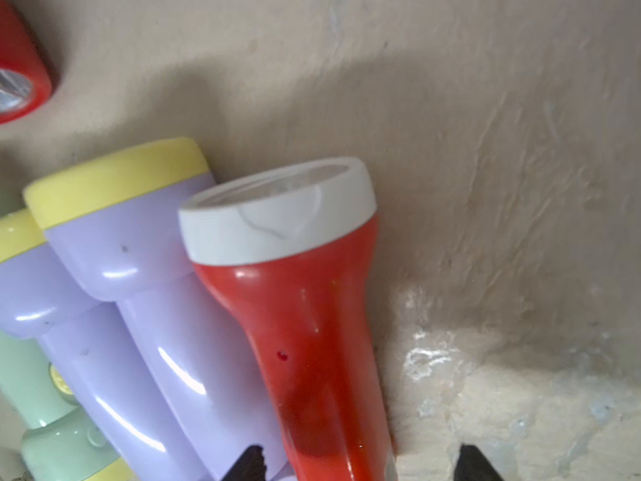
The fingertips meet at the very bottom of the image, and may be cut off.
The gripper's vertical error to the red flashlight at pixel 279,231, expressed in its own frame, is 6.3cm up.
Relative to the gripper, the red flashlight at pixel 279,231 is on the left.
